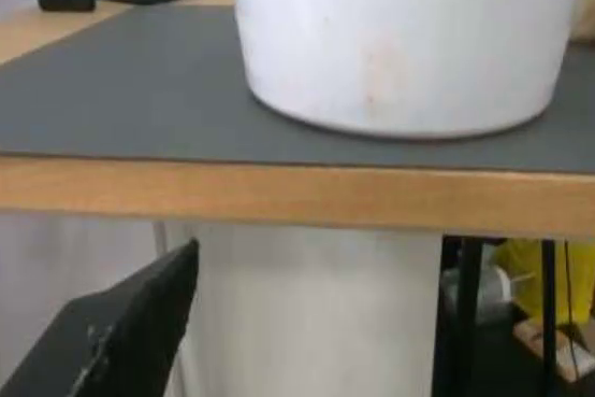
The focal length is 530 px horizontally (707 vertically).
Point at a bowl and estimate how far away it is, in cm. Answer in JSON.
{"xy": [410, 4], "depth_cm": 24.4}
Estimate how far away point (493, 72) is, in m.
0.270
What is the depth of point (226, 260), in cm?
106.5
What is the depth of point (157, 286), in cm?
11.1
